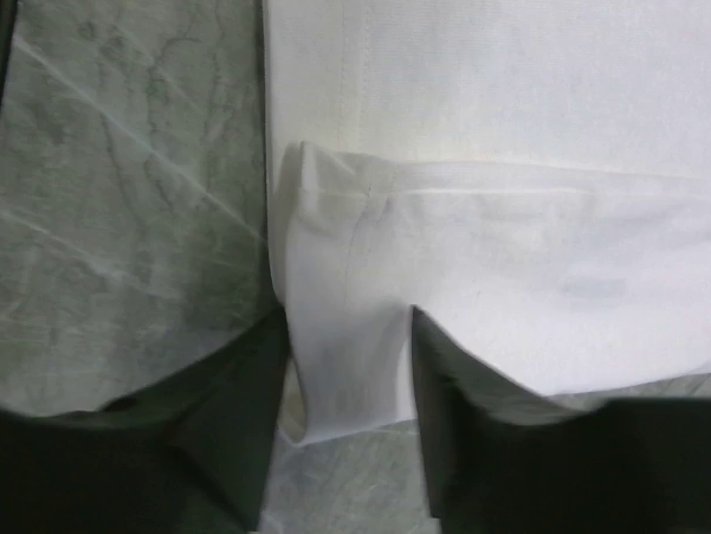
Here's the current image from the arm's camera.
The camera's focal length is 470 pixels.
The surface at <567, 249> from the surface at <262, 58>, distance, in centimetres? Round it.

11 cm

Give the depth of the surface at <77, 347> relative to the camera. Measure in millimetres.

140 mm

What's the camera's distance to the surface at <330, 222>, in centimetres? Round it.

13 cm

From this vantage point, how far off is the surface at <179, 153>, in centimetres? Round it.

12 cm

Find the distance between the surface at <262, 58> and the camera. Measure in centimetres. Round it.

12 cm

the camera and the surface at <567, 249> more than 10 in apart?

nope

